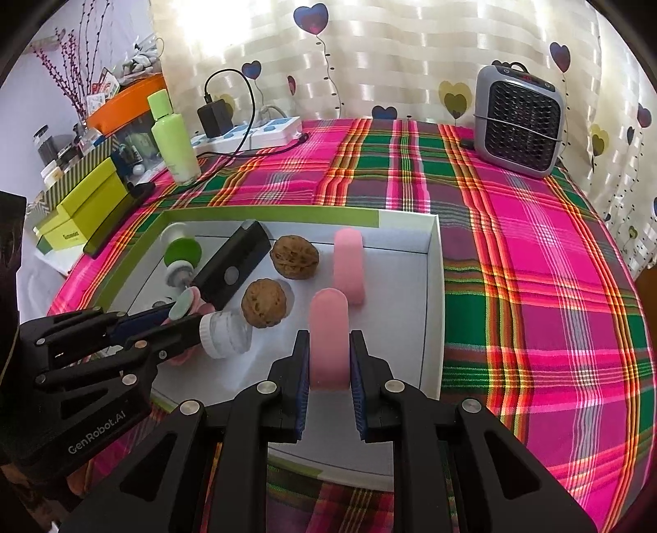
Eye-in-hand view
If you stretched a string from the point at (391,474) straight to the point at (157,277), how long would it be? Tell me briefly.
Roughly 9.2 in in a straight line.
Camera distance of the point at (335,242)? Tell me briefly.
Estimated at 6.0 in.
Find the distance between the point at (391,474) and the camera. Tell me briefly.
3.5 in or so.
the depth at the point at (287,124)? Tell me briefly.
Close to 13.1 in.
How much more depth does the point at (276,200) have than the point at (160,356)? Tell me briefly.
By about 5.3 in.
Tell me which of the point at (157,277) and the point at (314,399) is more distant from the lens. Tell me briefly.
Farther: the point at (157,277)
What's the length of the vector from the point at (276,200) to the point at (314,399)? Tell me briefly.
Best guess: 7.3 in.
